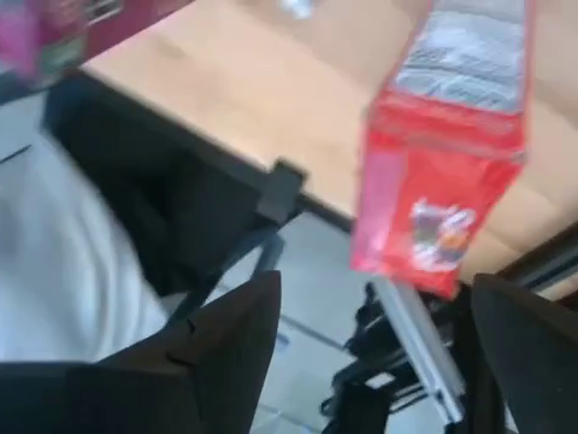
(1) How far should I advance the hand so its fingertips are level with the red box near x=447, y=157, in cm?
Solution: 0.9 cm
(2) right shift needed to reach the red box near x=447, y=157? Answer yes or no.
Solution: Yes
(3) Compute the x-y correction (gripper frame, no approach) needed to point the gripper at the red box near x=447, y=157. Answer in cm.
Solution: Right: 1.6 cm, up: 3.4 cm
